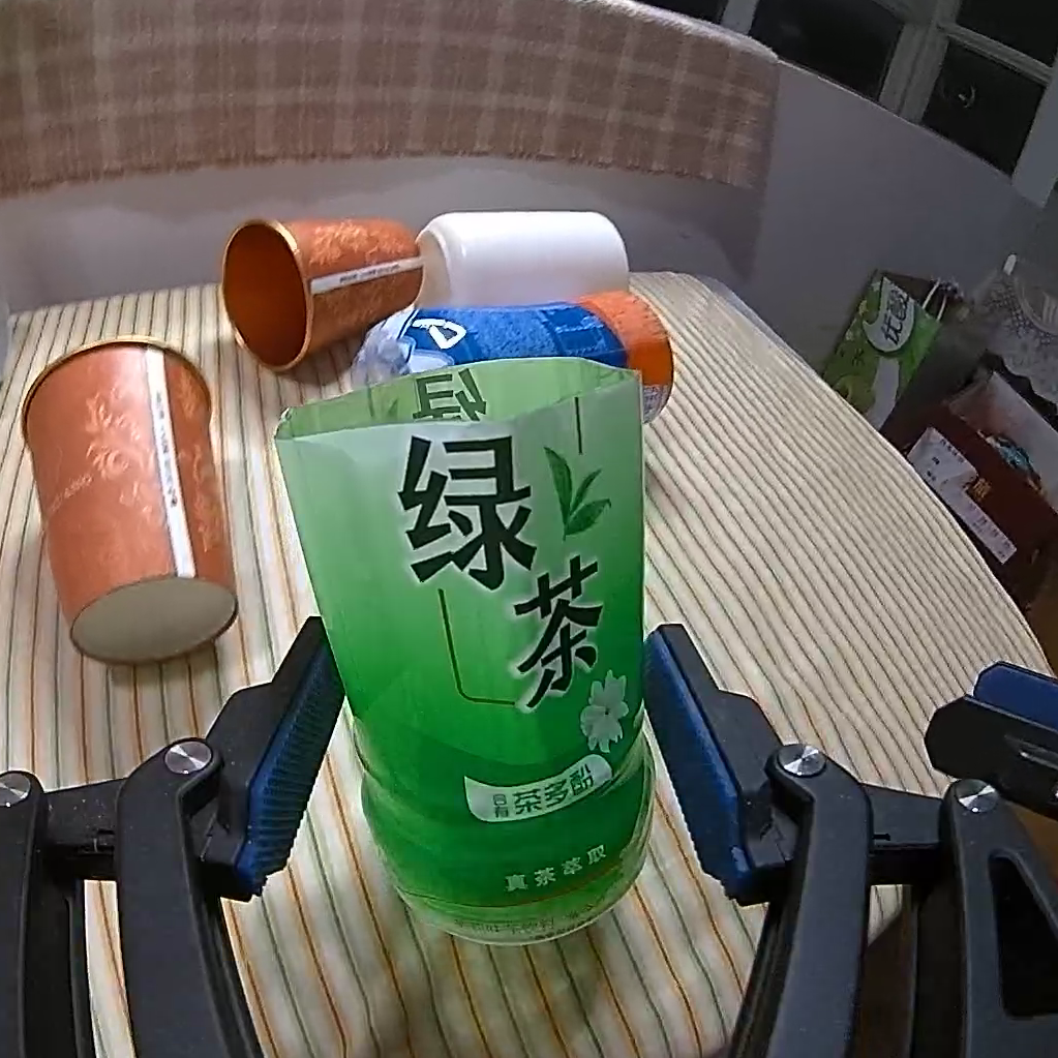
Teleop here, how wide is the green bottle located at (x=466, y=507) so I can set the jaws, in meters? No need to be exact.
0.05 meters.
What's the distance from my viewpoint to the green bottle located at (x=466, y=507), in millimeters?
83 millimeters.
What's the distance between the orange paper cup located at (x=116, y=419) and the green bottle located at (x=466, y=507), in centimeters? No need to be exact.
14 centimeters.
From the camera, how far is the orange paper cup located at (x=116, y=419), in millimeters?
164 millimeters.
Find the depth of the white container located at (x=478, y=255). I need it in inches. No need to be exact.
11 inches.
